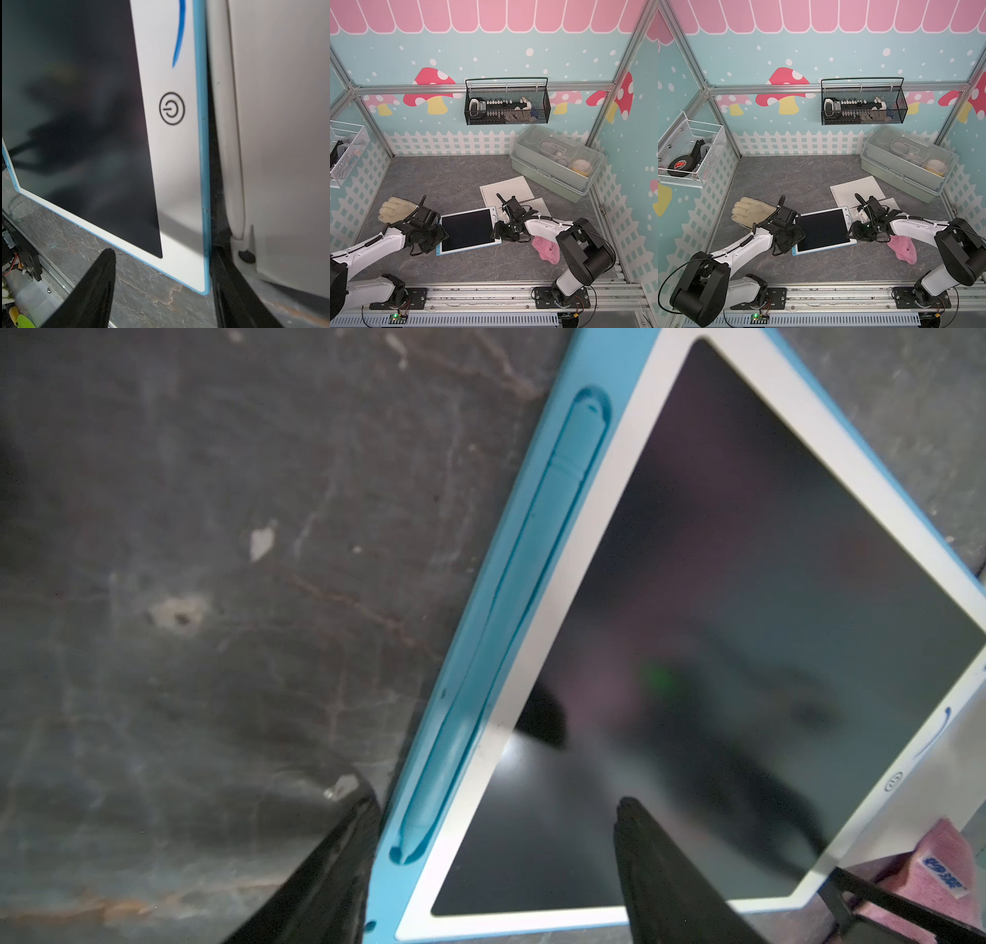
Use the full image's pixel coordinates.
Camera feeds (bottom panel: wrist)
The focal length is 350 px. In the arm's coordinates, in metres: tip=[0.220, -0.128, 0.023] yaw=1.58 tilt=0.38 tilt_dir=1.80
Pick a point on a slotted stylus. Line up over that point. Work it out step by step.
Slotted stylus: at (516, 593)
Where the gripper would land: (483, 799)
Gap right in the image ≈ 0.010 m
Gap up in the image ≈ 0.058 m
Image right, in the arm's axes = (cos(yaw), sin(yaw)) = (cos(1.58), sin(1.58)) = (-0.009, 1.000)
Image up, in the arm's axes = (-sin(yaw), cos(yaw)) = (-1.000, -0.009)
Move = gap right * image right + gap up * image up = 0.010 * (-0.009, 1.000) + 0.058 * (-1.000, -0.009) = (-0.058, 0.009) m
New position = tip + move = (0.220, -0.128) + (-0.058, 0.009) = (0.162, -0.119) m
Length of the move = sqrt((-0.058)^2 + 0.009^2) = 0.059 m
Lined up to begin with (within 0.02 m)? 0.059 >= 0.02, so no
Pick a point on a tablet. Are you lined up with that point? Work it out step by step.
Tablet: at (746, 593)
Where the gripper would land: (483, 799)
Gap right in the image ≈ 0.083 m
Gap up in the image ≈ 0.051 m
Image right, in the arm's axes = (cos(yaw), sin(yaw)) = (cos(1.58), sin(1.58)) = (-0.009, 1.000)
Image up, in the arm's axes = (-sin(yaw), cos(yaw)) = (-1.000, -0.009)
Move = gap right * image right + gap up * image up = 0.083 * (-0.009, 1.000) + 0.051 * (-1.000, -0.009) = (-0.052, 0.083) m
New position = tip + move = (0.220, -0.128) + (-0.052, 0.083) = (0.168, -0.045) m
Length of the move = sqrt((-0.052)^2 + 0.083^2) = 0.098 m
Lined up (within 0.02 m)? 0.098 >= 0.02, so no
